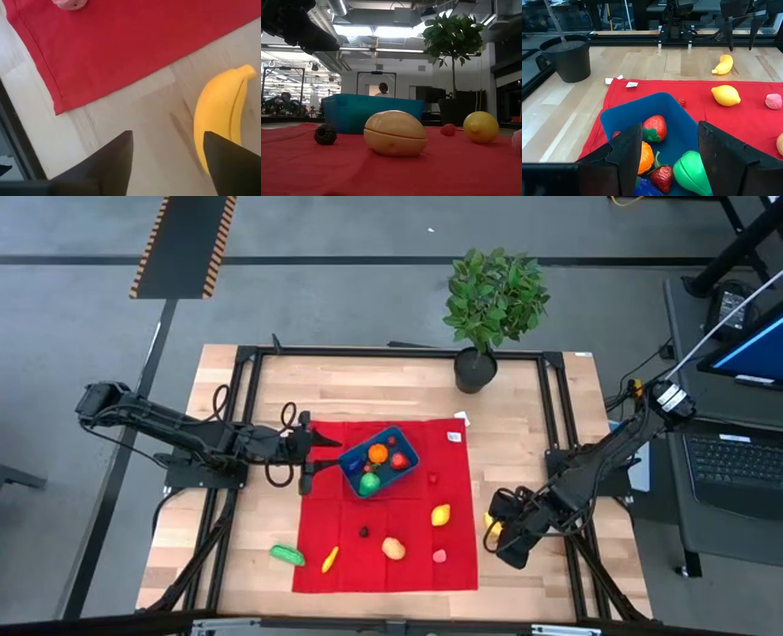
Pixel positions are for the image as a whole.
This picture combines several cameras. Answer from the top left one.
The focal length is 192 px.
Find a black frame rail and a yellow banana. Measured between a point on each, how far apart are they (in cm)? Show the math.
Black frame rail: pixel (0, 119), depth ≈ 23.3 cm
Yellow banana: pixel (220, 116), depth ≈ 13.4 cm
Gap across the image ≈ 23.5 cm
Depth gap = 23.3 − 13.4 = 9.9 cm
Total distance = √(gap across the image² + depth gap²) = √(23.5² + 9.9²) = 25.5 cm
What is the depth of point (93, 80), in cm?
18.9
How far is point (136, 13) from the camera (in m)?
0.167
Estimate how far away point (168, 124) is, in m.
0.176
